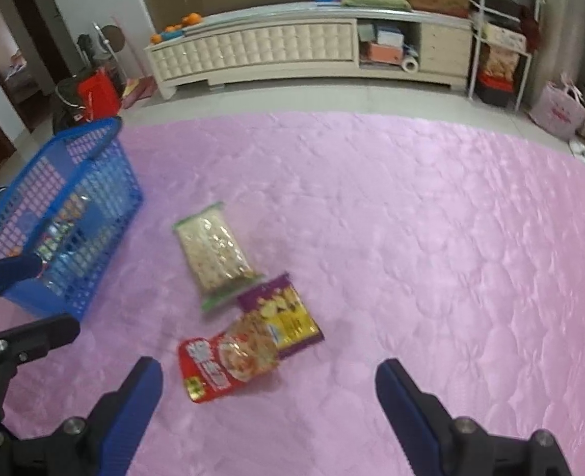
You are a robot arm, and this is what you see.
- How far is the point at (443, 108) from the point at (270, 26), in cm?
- approximately 87.7cm
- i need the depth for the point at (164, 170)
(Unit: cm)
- approximately 42.5cm
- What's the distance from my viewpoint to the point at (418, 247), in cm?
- approximately 29.5cm
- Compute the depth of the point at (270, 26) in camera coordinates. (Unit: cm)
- approximately 124.1cm
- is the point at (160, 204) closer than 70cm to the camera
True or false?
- true
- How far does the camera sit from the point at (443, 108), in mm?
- approximately 1234mm
